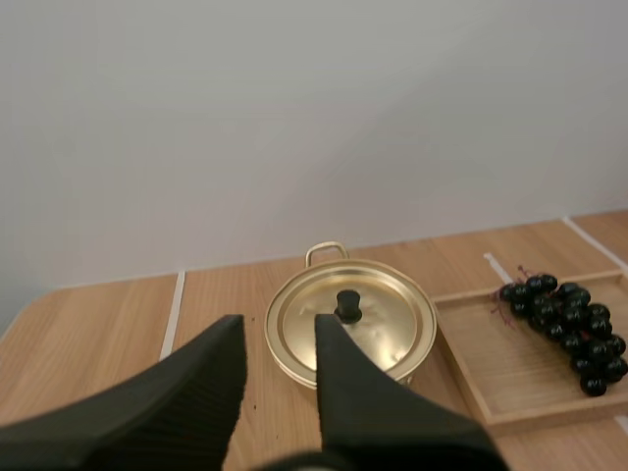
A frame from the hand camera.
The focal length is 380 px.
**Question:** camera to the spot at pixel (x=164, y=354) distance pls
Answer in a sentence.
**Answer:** It's roughly 44.7 cm from the lens.

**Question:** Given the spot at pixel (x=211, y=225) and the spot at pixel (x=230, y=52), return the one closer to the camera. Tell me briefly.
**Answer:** Should be the spot at pixel (x=230, y=52).

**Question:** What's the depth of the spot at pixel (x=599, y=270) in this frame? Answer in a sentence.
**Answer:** It's 51.0 cm away.

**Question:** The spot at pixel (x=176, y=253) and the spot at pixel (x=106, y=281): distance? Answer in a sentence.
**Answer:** The distance is about 11.6 cm.

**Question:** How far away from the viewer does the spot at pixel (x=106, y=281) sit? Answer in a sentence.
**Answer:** The spot at pixel (x=106, y=281) sits about 56.0 cm away.

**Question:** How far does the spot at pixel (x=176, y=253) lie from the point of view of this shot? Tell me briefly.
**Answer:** Somewhere near 54.9 cm.

